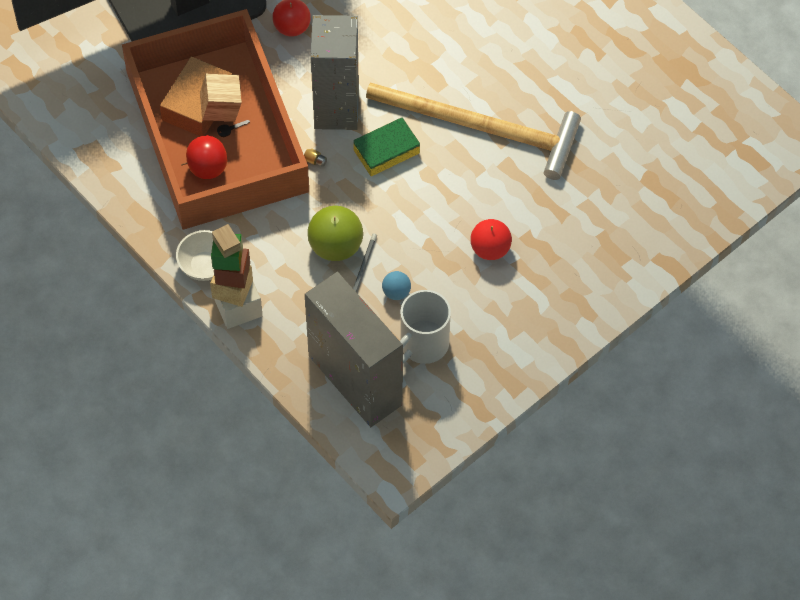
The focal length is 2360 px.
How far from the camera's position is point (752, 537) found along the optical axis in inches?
169.01

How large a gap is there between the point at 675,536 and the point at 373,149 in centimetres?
112.3

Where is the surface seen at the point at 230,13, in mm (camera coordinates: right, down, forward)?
(-266, -450, 3702)

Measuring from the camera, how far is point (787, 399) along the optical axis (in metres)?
4.426

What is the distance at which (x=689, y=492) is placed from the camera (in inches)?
170.66

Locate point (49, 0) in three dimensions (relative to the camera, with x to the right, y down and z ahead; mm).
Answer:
(-528, -451, 3553)

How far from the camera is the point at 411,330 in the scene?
3344 mm

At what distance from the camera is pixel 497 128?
3.587m

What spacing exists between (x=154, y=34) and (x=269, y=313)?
0.524m

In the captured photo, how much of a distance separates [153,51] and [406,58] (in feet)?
1.287

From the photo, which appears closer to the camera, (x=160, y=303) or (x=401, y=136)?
(x=401, y=136)

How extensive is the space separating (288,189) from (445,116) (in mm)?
272

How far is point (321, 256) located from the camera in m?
3.470

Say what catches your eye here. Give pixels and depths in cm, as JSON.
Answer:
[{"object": "plug", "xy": [315, 157], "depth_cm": 356.4}, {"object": "sponge", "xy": [386, 146], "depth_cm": 356.4}]

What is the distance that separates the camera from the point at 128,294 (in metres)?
4.528

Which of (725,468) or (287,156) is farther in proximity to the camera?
(725,468)

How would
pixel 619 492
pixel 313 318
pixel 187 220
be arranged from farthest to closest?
1. pixel 619 492
2. pixel 187 220
3. pixel 313 318

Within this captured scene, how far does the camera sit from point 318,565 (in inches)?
167.88
